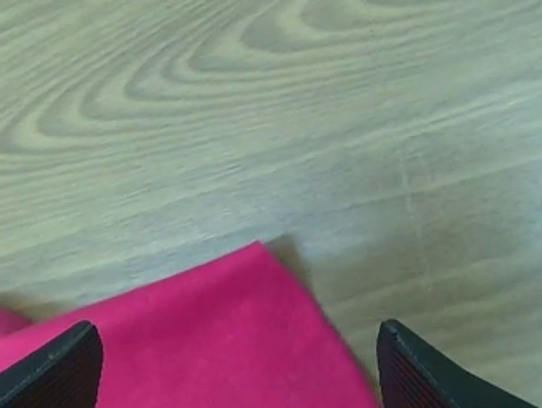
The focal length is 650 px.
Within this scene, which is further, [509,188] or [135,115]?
[135,115]

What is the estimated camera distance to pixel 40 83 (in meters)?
0.25

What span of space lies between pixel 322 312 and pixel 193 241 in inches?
2.03

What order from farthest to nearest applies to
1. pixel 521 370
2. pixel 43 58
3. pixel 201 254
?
pixel 43 58 > pixel 201 254 > pixel 521 370

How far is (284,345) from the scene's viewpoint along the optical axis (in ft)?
0.70

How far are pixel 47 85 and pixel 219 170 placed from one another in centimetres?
7.9

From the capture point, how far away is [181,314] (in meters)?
0.22

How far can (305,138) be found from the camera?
215 mm

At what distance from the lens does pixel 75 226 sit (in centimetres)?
24.1

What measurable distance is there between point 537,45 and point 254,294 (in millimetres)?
116

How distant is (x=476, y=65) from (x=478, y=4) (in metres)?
0.02

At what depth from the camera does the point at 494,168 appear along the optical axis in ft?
0.65

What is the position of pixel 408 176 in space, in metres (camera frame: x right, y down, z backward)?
(0.043, -0.008, -0.204)

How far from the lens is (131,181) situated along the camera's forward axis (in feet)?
0.77

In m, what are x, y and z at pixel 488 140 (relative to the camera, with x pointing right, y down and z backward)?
(0.065, -0.019, -0.198)

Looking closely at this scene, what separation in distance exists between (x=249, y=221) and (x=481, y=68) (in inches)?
3.43

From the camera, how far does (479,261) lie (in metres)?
0.20

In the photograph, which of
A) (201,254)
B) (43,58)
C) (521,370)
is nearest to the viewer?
(521,370)

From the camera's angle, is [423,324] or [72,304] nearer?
[423,324]

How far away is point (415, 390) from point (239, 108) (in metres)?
0.13

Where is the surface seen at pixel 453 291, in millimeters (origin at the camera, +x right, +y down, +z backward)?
(56, 27, -198)

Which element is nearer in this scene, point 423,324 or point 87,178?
point 423,324

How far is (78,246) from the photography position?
0.789ft
